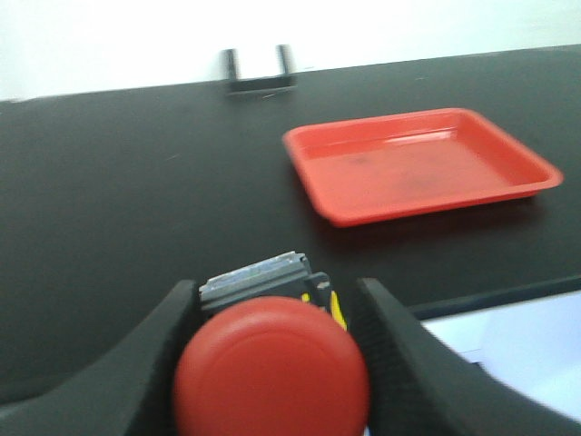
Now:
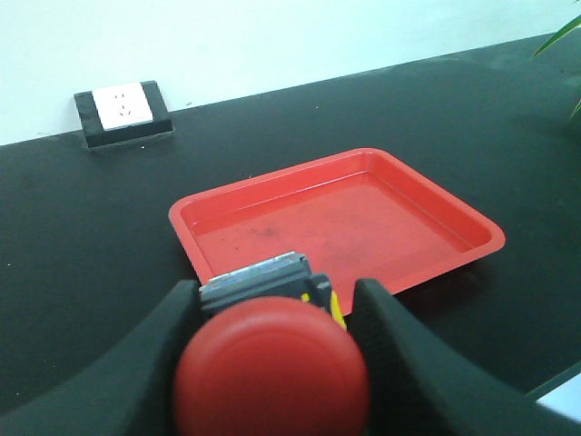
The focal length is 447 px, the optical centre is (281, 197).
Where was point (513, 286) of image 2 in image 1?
[562, 218]
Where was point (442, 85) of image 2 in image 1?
[549, 69]
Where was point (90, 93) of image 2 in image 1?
[234, 49]
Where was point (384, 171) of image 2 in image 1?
[470, 127]
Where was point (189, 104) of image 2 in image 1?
[310, 67]
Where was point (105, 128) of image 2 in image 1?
[243, 78]
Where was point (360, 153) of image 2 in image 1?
[452, 111]
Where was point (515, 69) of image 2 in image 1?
out of view
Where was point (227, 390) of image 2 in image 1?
on the gripper
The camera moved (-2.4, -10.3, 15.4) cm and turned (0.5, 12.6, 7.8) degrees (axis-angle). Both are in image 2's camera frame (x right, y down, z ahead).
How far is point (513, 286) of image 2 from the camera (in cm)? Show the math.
Same point in image 1: (562, 218)
Lens distortion: small
Corrected for the turn = (562, 218) rotated by (-0.5, -12.6, -7.8) degrees = (440, 191)
Parallax in y = 191 - 286 = -95 px
Pixels from centre = 191 - 197 = -6 px
Depth = (focal length * move down - pixels from centre * move ahead) / parallax = (447 * (-10.3) - (-6) * 15.4) / (-95) = (-4604.1 - (-92.4)) / (-95) = -4511.7 / (-95) = 47.5 cm
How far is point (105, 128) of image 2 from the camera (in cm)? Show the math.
Same point in image 1: (243, 78)
Lens distortion: small
Corrected for the turn = (243, 78) rotated by (-0.5, -12.6, -7.8) degrees = (124, 90)
Parallax in y = 90 - 128 = -38 px
Pixels from centre = 90 - 197 = -107 px
Depth = (focal length * move down - pixels from centre * move ahead) / parallax = (447 * (-10.3) - (-107) * 15.4) / (-38) = (-4604.1 - (-1647.8)) / (-38) = -2956.3 / (-38) = 77.8 cm
